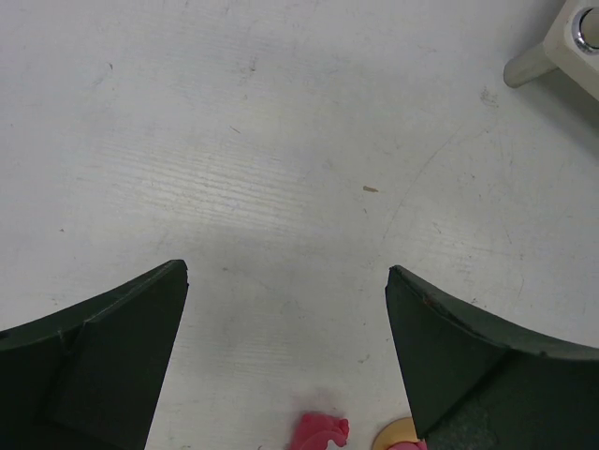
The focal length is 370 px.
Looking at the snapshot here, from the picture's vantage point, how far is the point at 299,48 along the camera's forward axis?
27.1 cm

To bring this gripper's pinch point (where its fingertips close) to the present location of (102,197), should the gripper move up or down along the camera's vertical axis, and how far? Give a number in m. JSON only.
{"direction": "up", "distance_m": 0.039}

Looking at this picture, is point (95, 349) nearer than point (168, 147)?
Yes

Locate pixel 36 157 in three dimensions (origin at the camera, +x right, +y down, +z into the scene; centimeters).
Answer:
(-17.1, -4.7, 23.9)

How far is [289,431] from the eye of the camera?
10.65 inches

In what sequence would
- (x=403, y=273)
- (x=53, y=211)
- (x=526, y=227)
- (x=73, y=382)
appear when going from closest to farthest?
(x=73, y=382)
(x=403, y=273)
(x=53, y=211)
(x=526, y=227)

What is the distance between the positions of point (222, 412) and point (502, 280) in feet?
0.803

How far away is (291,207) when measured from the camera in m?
0.271

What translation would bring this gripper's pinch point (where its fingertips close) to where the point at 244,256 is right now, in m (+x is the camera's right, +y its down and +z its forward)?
(-0.033, 0.002, 0.115)

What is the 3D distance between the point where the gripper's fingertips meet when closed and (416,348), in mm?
59

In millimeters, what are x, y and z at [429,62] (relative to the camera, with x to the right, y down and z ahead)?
(105, -133, 291)

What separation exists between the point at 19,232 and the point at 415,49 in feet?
1.032

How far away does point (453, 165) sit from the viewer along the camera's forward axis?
0.295 metres

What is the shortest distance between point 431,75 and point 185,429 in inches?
12.78

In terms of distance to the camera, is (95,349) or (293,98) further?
(293,98)

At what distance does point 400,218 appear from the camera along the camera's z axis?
11.29 inches

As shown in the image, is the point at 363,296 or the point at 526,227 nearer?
the point at 363,296

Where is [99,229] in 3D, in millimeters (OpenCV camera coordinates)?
(-133, 0, 246)

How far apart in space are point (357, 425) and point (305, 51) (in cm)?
28.6

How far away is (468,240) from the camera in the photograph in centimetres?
29.8

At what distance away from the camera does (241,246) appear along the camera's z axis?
264 millimetres

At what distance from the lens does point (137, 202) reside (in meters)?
0.251

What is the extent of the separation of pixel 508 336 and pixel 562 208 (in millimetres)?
302

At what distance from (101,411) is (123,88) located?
226mm

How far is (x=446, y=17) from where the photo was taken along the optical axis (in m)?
0.294

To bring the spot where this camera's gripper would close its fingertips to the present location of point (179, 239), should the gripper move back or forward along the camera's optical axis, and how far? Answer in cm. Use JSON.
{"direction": "forward", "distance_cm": 10.7}

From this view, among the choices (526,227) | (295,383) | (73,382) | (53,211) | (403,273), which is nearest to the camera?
(73,382)
